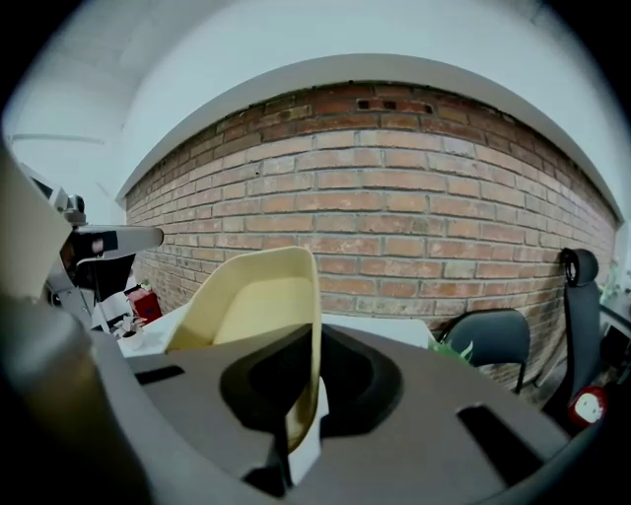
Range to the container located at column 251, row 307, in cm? 15.2 cm
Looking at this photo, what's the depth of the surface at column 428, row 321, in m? 0.365 m
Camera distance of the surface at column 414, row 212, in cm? 33.4 cm
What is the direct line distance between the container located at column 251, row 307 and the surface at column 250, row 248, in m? 0.361 m
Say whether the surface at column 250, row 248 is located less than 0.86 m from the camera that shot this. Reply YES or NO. YES
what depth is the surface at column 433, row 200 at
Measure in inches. 12.4 in
